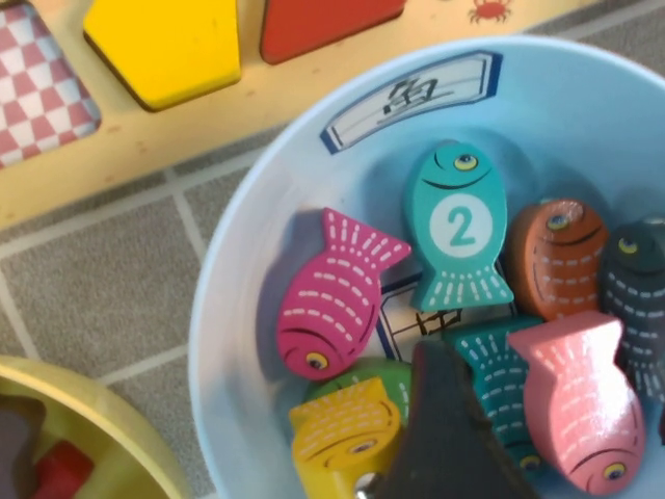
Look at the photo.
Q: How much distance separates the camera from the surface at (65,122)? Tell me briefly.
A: 155 mm.
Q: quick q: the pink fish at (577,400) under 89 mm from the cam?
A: No.
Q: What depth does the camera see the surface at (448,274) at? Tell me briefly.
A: Looks like 151 mm.
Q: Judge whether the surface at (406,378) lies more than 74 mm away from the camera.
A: Yes.
